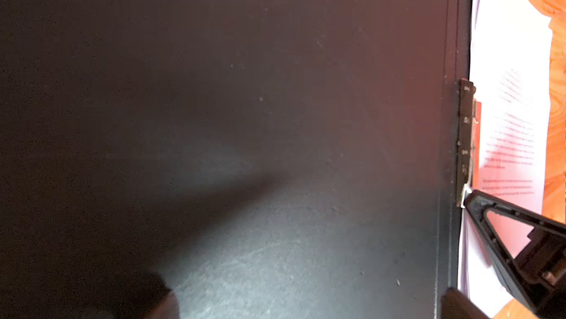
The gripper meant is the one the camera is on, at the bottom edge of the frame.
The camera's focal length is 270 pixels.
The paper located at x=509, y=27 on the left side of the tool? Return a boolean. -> False
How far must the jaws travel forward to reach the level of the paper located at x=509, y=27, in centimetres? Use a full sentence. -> Moving straight along its axis, the tool tip reaches the level of the paper located at x=509, y=27 after 25.1 cm.
